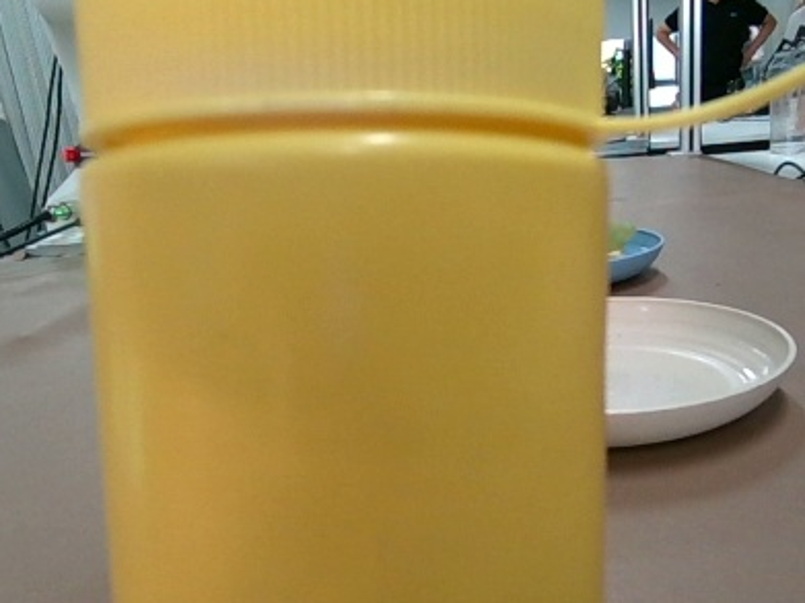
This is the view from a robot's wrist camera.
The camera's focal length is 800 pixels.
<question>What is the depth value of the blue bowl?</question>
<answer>66.9 cm</answer>
